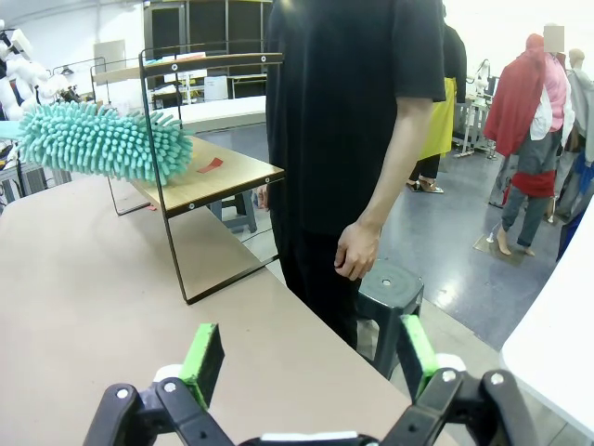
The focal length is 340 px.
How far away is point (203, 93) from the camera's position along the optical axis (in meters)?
5.32

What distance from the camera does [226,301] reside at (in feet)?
1.64

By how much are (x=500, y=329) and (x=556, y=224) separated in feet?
5.62

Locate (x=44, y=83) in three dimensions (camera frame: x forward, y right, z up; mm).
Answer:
(1807, -1892, 1106)

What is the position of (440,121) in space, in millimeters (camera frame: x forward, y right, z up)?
(2711, 1285, 987)

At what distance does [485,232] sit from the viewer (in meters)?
2.32

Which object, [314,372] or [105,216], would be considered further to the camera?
[105,216]

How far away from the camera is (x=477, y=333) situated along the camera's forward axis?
145.7cm

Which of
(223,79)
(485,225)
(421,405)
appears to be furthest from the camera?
(223,79)

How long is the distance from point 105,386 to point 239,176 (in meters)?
0.36

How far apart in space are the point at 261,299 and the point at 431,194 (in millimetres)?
2839

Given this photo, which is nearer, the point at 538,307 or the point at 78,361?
the point at 78,361

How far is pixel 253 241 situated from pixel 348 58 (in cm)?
186.8

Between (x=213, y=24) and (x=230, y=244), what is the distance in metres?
8.16

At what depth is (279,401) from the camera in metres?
0.35

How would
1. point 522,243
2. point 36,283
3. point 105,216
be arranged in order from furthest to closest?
1. point 522,243
2. point 105,216
3. point 36,283

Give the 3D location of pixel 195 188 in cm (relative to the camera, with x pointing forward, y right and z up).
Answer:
(46.3, -14.6, 6.2)

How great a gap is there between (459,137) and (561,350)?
4.81 m

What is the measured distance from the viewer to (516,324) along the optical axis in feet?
4.83

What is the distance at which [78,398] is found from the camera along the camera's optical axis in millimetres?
322

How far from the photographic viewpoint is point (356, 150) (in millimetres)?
598

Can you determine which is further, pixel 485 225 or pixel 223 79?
pixel 223 79

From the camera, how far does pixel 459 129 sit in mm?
4388
